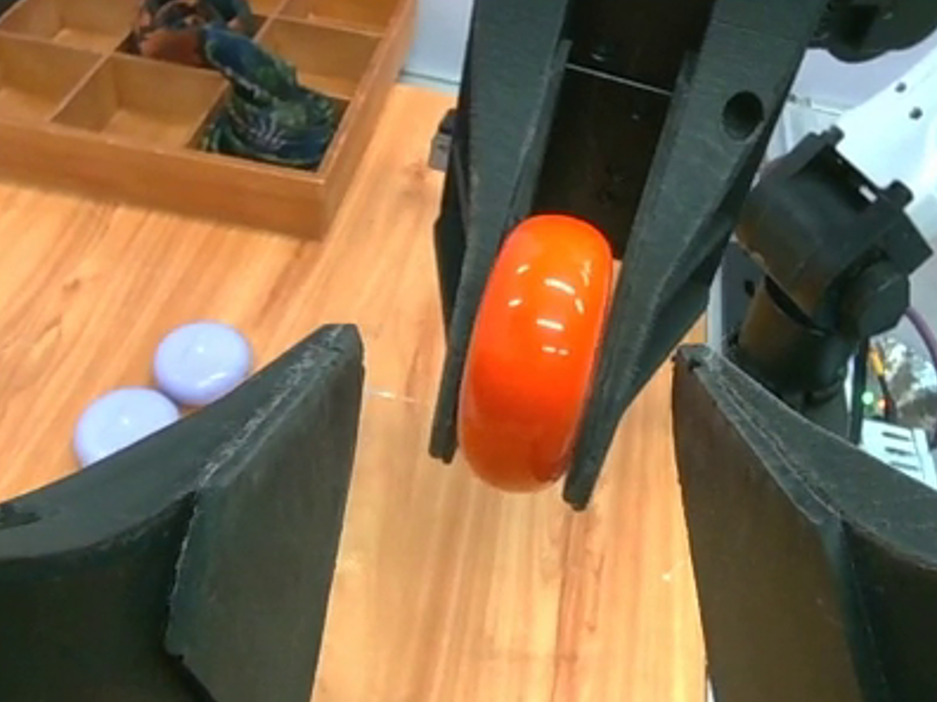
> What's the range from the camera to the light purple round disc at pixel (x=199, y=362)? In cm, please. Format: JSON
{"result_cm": 47.4}
